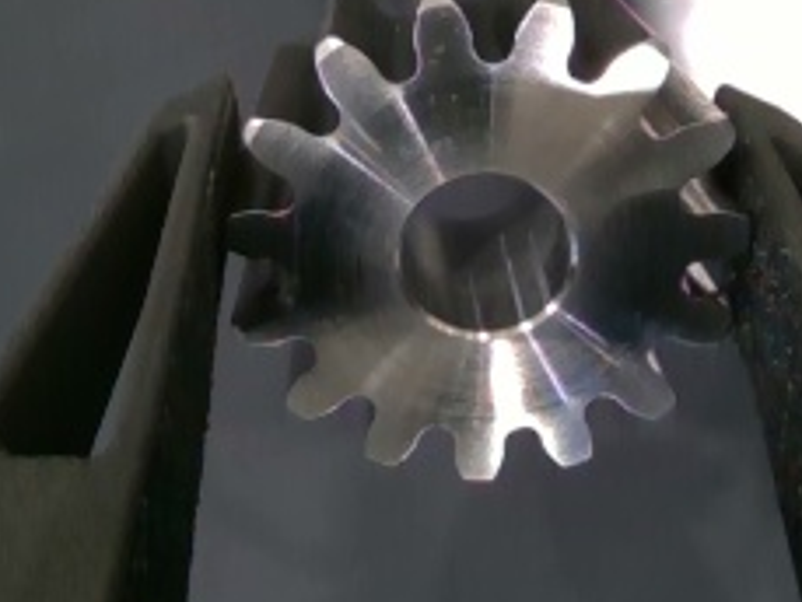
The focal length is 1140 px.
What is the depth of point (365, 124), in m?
0.106
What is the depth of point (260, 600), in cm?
21.9
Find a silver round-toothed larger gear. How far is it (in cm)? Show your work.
Position in the image: (565, 232)
Opposite edges: (264, 236), (744, 236)
Span in the image = 744 - 264 = 480 px
True span ≈ 4.5 cm
Depth = focal length * true span / span in the image = 1140 * 4.5 / 480 = 10.7 cm
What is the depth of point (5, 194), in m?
0.202
